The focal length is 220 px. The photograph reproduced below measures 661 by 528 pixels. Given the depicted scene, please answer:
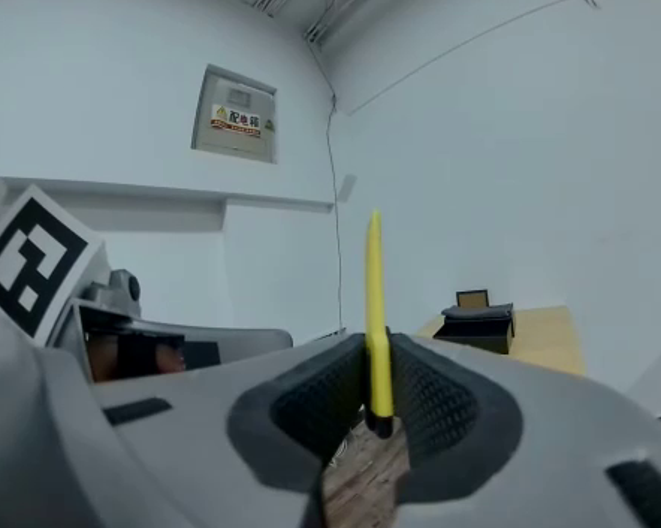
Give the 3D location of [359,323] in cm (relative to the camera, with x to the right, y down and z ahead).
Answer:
(17.5, 37.7, 141.1)

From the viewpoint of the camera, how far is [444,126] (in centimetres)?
89.5

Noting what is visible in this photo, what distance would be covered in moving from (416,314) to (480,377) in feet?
3.907

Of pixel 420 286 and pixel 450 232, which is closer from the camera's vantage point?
pixel 450 232

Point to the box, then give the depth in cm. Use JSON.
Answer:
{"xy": [477, 323], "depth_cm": 65.4}

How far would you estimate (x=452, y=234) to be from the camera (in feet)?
3.124

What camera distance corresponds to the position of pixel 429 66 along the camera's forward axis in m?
0.886

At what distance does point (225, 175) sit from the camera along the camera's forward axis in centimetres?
99.6

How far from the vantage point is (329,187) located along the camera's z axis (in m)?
1.390

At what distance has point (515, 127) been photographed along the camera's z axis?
2.121 feet

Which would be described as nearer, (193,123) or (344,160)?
(193,123)

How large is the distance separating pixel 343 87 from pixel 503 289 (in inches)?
67.44

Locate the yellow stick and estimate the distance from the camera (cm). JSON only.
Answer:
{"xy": [379, 295], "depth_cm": 11.3}

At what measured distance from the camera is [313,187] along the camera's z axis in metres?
1.315

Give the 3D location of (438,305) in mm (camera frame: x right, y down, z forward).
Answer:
(531, 224, 1047)

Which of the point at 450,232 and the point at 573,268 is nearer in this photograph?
the point at 573,268

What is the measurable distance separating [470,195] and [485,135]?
29.5 cm

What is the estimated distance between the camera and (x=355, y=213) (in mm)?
1426

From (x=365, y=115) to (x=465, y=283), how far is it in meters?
1.211
